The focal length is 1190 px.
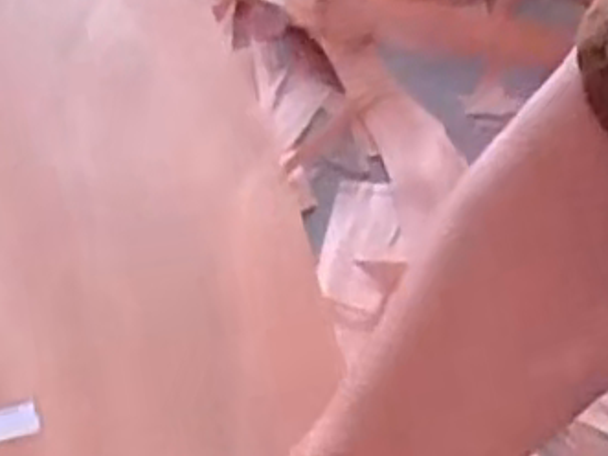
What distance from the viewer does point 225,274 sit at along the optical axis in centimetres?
53.3

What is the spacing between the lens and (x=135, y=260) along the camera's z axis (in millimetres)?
532

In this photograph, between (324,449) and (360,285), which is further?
(360,285)

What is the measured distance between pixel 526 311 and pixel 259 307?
8.15 inches

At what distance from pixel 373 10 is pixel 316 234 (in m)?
0.409

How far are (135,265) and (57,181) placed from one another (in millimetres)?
58

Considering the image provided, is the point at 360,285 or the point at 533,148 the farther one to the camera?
the point at 360,285

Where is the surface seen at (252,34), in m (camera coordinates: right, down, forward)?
(-0.078, -0.295, 1.818)

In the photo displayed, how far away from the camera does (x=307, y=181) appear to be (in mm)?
1611

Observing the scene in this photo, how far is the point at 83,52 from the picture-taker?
1.985 feet

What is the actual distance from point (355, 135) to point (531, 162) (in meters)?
1.318

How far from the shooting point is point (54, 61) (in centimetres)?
59.6

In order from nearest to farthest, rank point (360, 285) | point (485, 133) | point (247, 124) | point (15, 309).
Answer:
point (15, 309) < point (247, 124) < point (360, 285) < point (485, 133)

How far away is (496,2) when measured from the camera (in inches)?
71.81

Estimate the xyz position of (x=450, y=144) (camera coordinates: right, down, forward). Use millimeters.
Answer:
(209, -118, 1690)

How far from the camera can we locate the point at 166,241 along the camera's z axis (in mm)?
539

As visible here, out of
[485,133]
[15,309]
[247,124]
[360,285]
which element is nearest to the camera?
[15,309]

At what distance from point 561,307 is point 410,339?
0.044 m

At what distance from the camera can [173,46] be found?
0.618m

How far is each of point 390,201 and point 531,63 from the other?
0.355 meters

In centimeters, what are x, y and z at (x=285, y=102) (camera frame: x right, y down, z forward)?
(-2.7, -18.2, 172.1)

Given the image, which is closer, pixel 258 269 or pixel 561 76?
pixel 561 76

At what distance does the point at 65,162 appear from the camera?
0.559m
